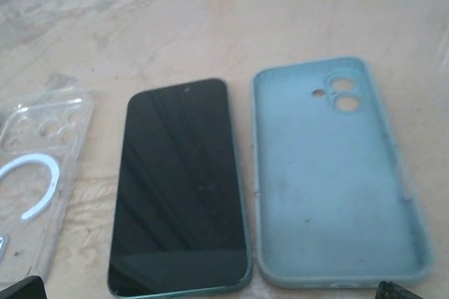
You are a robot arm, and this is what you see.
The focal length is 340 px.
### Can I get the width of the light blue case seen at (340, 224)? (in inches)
approx. 3.1 in

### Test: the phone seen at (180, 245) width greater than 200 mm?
no

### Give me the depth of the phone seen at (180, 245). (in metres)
approx. 0.167 m

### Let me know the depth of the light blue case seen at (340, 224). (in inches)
approx. 6.5 in

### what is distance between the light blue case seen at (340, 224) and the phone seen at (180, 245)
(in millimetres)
approx. 80 mm

